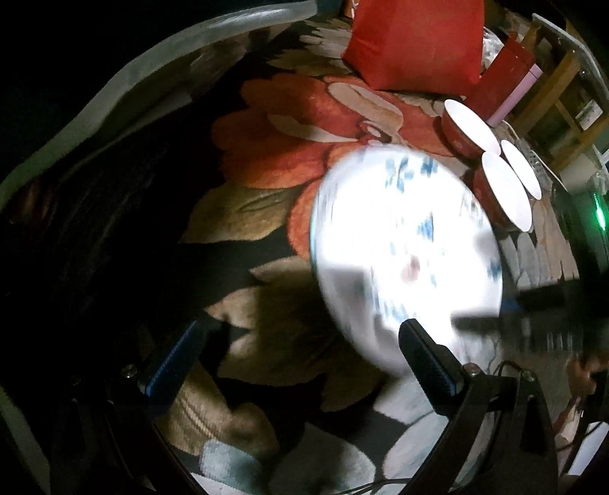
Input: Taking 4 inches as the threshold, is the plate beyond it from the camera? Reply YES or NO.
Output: YES
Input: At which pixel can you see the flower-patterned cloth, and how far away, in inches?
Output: (267,183), 7.6 inches
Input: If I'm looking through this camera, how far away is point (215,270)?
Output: roughly 6.4 inches
